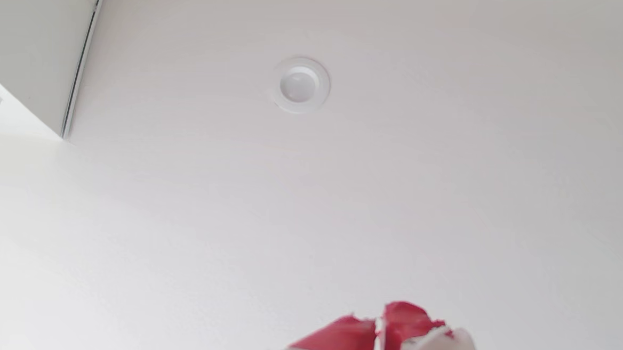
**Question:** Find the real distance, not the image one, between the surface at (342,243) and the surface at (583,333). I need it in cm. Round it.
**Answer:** 63

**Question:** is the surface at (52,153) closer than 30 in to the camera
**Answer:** No.

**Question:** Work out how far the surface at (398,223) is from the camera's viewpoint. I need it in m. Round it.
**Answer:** 1.51

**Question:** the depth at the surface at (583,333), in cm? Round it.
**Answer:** 142

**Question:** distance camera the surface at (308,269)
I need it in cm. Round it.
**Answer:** 150

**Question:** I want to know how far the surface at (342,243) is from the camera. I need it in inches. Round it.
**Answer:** 59

